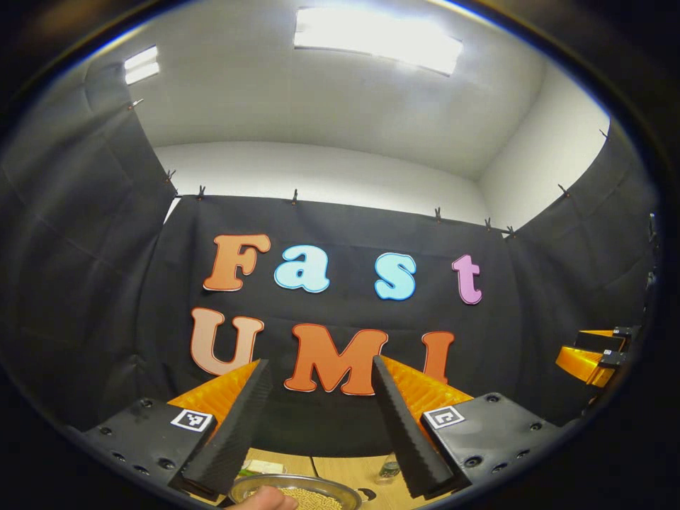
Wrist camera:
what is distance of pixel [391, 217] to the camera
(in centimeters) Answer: ~104.7 centimeters.
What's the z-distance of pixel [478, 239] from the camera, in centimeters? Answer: ~101.7 centimeters.
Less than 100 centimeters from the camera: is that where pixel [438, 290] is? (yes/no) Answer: Yes.
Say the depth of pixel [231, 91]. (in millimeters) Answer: ~1376 millimeters.
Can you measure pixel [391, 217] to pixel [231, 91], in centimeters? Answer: ~196.7 centimeters.
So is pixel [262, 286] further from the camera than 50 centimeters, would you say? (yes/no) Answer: Yes.
